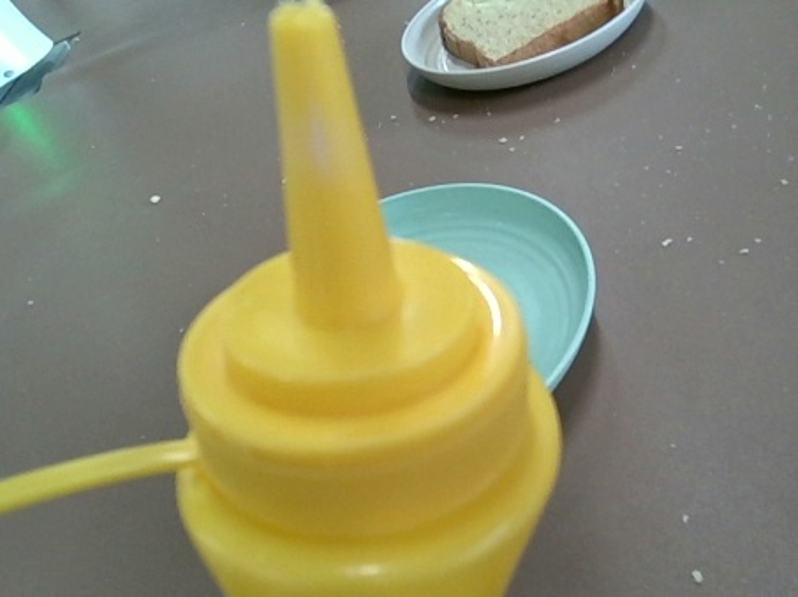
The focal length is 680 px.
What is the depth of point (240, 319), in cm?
7.4
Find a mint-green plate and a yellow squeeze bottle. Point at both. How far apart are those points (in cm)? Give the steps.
Mint-green plate: pixel (501, 228), depth ≈ 38.0 cm
Yellow squeeze bottle: pixel (372, 416), depth ≈ 6.8 cm
Gap in the image plane ≈ 8.7 cm
Depth gap = 38.0 - 6.8 = 31.2 cm
Distance = √(gap in the image plane² + depth gap²) = √(8.7² + 31.2²) = 32.4 cm
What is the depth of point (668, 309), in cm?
32.5
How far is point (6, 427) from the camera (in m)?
0.417
